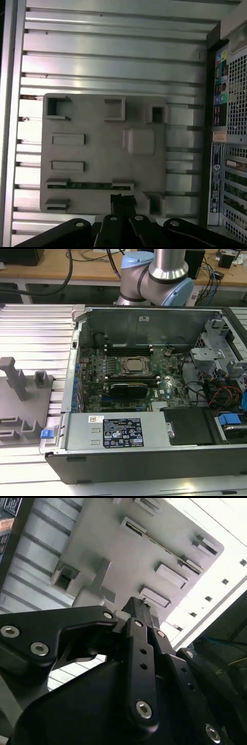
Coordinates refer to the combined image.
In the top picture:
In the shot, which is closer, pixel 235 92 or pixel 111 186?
pixel 235 92

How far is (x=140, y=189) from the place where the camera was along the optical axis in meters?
0.355

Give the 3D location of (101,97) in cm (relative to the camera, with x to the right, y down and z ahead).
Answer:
(-3.9, -4.5, 35.3)

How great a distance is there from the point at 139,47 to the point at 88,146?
7.89 inches

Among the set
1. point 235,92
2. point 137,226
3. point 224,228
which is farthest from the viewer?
point 224,228

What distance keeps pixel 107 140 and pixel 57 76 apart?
0.477 ft

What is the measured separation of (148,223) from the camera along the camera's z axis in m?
0.107

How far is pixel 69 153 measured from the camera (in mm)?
345

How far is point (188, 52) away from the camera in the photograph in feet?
1.238

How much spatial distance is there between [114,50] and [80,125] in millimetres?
147

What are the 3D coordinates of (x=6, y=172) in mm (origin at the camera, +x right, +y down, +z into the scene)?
(-208, 87, 346)

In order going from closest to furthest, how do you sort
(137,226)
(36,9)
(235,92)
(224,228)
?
(137,226) < (235,92) < (224,228) < (36,9)

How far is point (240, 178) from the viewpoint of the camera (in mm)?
307

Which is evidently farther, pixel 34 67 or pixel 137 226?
pixel 34 67

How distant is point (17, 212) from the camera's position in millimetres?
342

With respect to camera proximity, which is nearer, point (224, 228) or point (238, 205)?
point (238, 205)

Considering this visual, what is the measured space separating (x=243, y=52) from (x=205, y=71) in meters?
0.089

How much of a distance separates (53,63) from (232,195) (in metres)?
0.368

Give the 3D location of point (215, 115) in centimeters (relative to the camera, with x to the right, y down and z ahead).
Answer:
(15.5, -1.3, 35.3)

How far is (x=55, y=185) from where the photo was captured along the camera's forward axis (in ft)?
1.055

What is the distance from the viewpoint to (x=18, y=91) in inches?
13.74

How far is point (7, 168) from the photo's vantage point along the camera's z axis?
342mm

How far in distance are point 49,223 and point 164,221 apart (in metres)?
0.203
